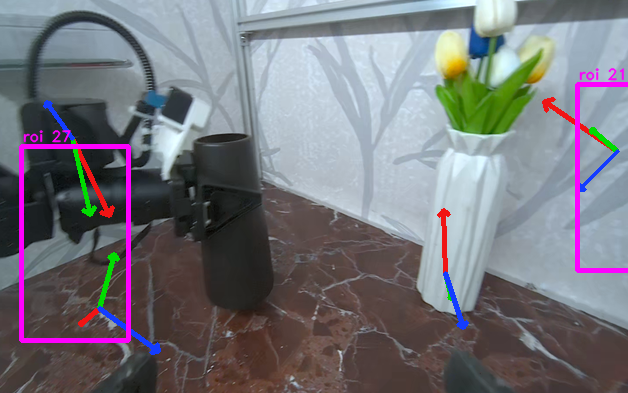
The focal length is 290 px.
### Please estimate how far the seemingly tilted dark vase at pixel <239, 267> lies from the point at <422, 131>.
roughly 39.8 centimetres

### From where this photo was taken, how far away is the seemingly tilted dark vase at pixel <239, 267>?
roughly 38.4 centimetres

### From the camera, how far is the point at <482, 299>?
roughly 45.4 centimetres

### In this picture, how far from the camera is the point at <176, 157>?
roughly 30.9 centimetres

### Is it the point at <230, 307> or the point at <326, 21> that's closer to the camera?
the point at <230, 307>

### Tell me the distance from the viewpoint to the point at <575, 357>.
roughly 37.3 centimetres

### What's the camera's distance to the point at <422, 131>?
roughly 55.6 centimetres

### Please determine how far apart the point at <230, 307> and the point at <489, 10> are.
roughly 43.5 centimetres

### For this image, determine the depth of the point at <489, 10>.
roughly 29.0 centimetres

